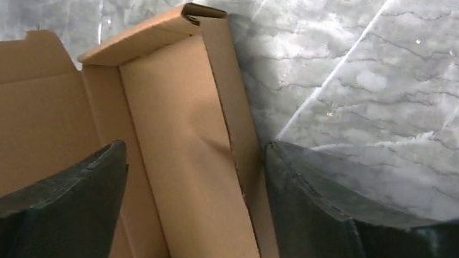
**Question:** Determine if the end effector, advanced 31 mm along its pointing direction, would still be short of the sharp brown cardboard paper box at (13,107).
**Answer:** No

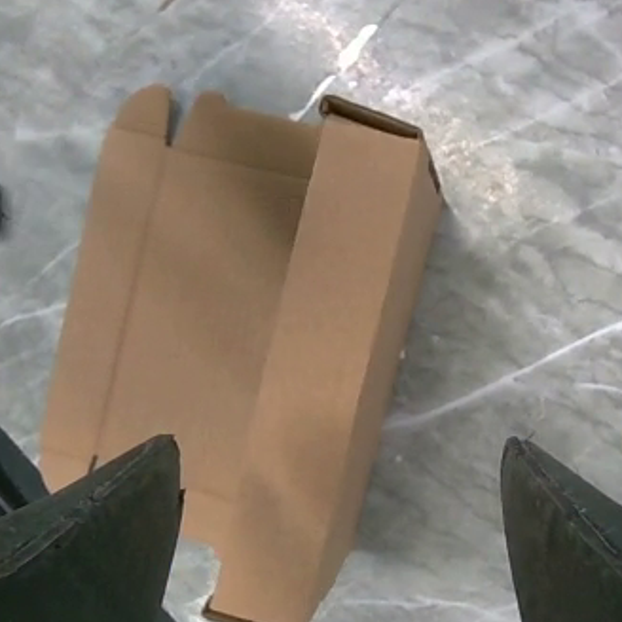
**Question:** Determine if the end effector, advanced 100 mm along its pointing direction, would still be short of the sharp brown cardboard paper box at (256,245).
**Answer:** Yes

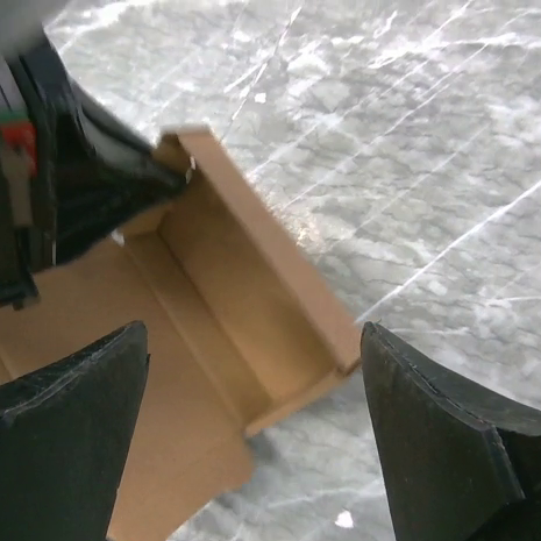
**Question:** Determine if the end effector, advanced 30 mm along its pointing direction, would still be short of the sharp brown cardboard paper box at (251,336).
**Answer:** Yes

